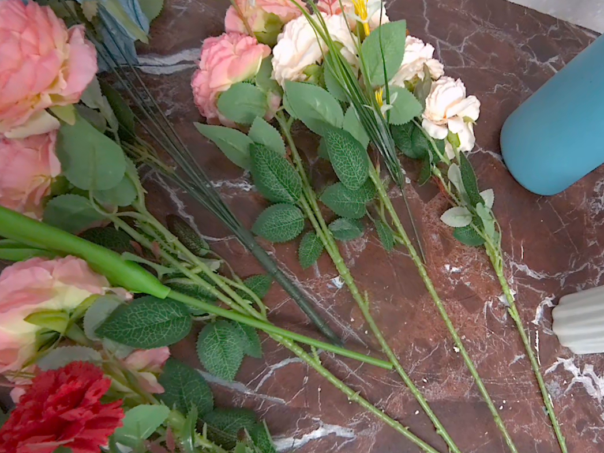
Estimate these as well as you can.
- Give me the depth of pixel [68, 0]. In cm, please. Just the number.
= 30.4
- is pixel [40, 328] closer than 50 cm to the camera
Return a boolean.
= true
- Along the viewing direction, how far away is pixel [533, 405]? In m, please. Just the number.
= 0.317
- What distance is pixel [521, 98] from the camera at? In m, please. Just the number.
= 0.434
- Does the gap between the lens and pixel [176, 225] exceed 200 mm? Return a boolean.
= true
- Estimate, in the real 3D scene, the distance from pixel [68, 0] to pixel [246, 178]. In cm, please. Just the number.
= 14.7
